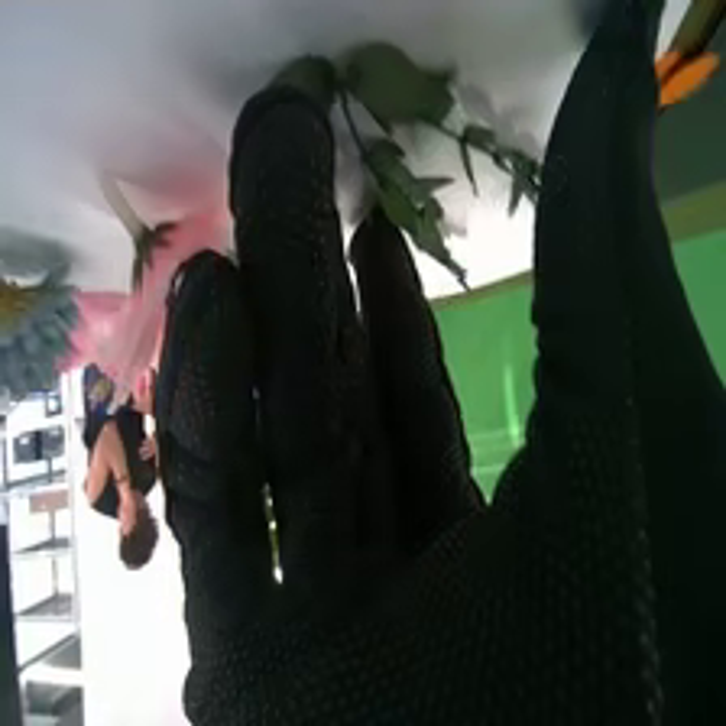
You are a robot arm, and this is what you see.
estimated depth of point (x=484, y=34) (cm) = 7.9
